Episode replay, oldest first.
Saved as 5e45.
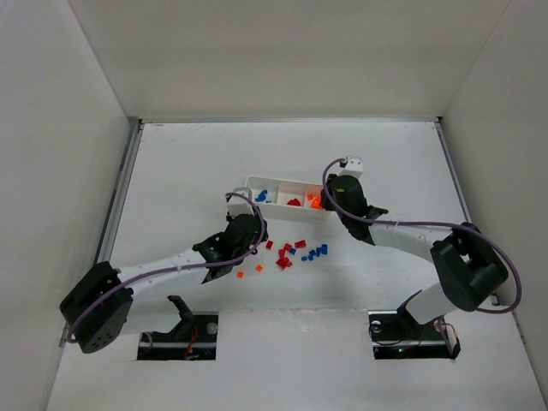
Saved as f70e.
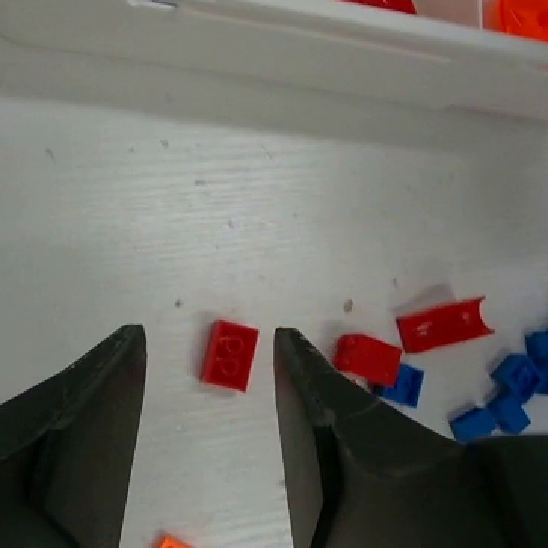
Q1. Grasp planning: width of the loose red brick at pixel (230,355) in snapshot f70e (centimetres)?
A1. 1.8 centimetres

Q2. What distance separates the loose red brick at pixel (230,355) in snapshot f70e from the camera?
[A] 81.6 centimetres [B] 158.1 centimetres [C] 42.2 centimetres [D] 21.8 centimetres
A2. D

